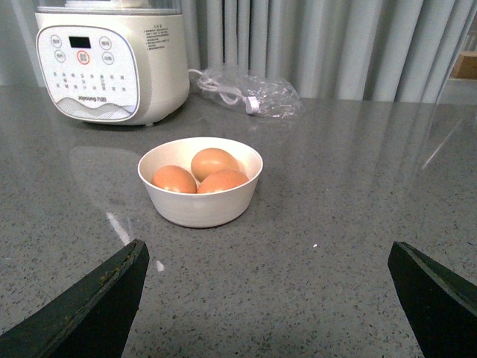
Straight-line range from the fingertips to the bowl at pixel [191, 210]: 0.157m.
Straight-line range from the fingertips to the egg at pixel [173, 178]: 0.181m.
